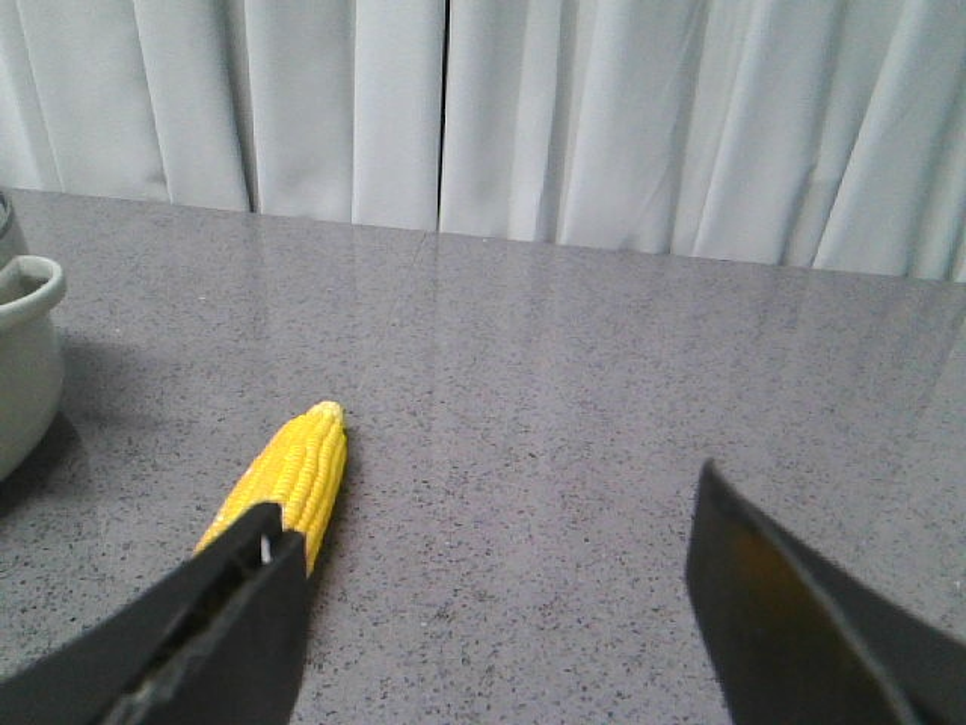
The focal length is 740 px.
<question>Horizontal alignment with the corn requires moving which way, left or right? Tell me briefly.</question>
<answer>Left!</answer>
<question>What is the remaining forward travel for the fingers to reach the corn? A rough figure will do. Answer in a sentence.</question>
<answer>It's 23 cm.</answer>
